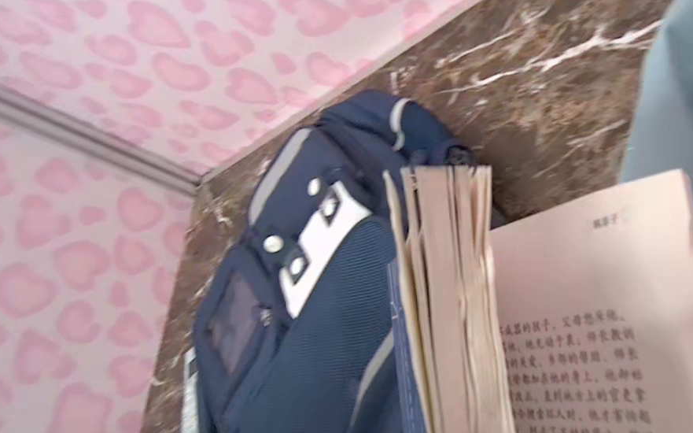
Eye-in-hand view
point 263,367-to-point 115,405 depth gap	38.4cm
point 498,31-to-point 230,29 depth gap	20.5cm
point 237,427-to-point 180,315 depth gap	34.1cm
camera depth of point 62,303	88.8cm
distance between point 115,405 and point 237,427	45.9cm
